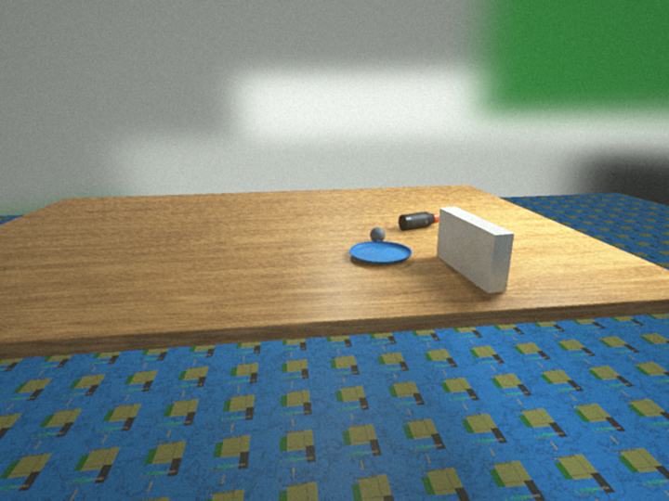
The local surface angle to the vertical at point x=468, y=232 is 0 deg.
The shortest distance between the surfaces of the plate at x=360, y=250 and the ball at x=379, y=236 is 0.010 meters.
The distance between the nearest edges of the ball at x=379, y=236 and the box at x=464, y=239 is 0.143 meters.
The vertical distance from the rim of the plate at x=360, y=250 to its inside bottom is 0.010 meters.
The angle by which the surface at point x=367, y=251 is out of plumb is 89 deg.
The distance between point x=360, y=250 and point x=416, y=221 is 0.234 meters.
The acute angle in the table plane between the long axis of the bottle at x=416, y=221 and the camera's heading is 66 deg.
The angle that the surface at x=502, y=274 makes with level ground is 90 deg.
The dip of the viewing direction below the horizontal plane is 19 deg.
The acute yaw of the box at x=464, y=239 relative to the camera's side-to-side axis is 77 deg.
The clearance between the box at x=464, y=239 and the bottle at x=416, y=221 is 0.186 meters.
